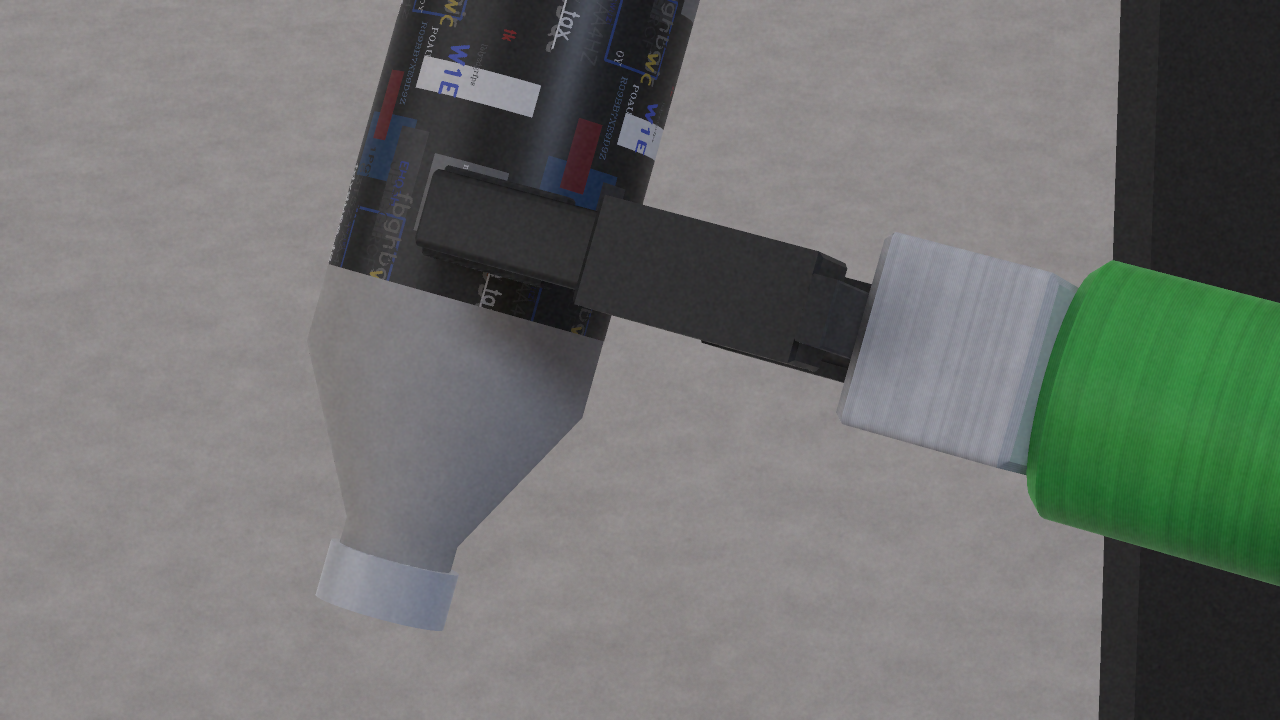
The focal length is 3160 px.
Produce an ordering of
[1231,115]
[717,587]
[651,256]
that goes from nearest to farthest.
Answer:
[651,256] < [1231,115] < [717,587]

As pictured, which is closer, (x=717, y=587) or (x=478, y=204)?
(x=478, y=204)

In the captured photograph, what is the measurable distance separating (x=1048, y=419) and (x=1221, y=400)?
0.116 feet

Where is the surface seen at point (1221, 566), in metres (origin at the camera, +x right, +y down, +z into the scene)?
(0.120, 0.043, 0.650)

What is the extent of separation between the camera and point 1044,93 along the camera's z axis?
3.994 m

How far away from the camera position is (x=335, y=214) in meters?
3.692

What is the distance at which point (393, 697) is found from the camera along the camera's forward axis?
266.7cm

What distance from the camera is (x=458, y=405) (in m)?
0.684

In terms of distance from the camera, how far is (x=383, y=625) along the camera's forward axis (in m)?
2.782

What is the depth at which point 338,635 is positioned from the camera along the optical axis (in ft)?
9.083

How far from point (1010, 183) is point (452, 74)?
10.064 ft

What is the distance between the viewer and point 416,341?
2.237ft

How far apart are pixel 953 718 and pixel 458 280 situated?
1.973 metres

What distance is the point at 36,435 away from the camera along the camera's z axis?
10.384 feet

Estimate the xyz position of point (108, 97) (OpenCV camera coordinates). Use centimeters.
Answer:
(-69.0, -34.1, 409.8)

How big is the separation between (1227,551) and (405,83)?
0.670 feet

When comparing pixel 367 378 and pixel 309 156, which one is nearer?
pixel 367 378
